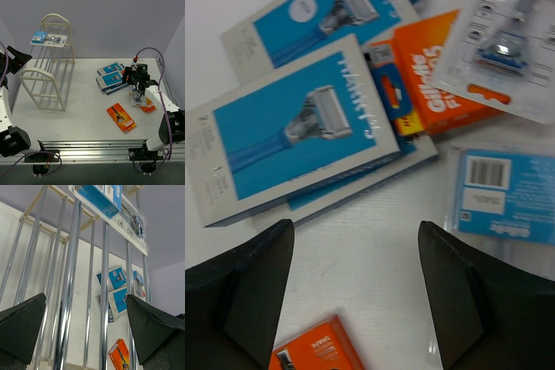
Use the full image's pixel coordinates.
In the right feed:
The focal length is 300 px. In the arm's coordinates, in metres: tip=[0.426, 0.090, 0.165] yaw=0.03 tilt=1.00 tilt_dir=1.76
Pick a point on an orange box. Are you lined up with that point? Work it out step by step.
Orange box: pixel (417, 68)
Spot straight below the gripper: (390, 220)
Gap right in the picture ≈ 0.031 m
Gap up in the picture ≈ 0.132 m
Picture right, in the arm's axes = (cos(yaw), sin(yaw)) = (cos(0.03), sin(0.03)) = (1.000, 0.030)
Picture up, in the arm's axes = (-sin(yaw), cos(yaw)) = (-0.030, 1.000)
Move = gap right × picture right + gap up × picture up = 0.031 × (1.000, 0.030) + 0.132 × (-0.030, 1.000) = (0.027, 0.133) m
New position = tip + move = (0.426, 0.090) + (0.027, 0.133) = (0.453, 0.223) m
Distance to move = √(0.027² + 0.133²) = 0.136 m
Lined up (within 0.02 m)? 0.136 ≥ 0.02, so no
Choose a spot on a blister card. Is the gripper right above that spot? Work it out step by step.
Blister card: pixel (512, 196)
Spot straight below the gripper: (390, 220)
Gap right in the picture ≈ 0.103 m
Gap up in the picture ≈ 0.020 m
Picture right, in the arm's axes = (cos(yaw), sin(yaw)) = (cos(0.03), sin(0.03)) = (1.000, 0.030)
Picture up, in the arm's axes = (-sin(yaw), cos(yaw)) = (-0.030, 1.000)
Move = gap right × picture right + gap up × picture up = 0.103 × (1.000, 0.030) + 0.020 × (-0.030, 1.000) = (0.102, 0.023) m
New position = tip + move = (0.426, 0.090) + (0.102, 0.023) = (0.528, 0.113) m
Distance to move = √(0.102² + 0.023²) = 0.105 m
Lined up (within 0.02 m)? 0.105 ≥ 0.02, so no
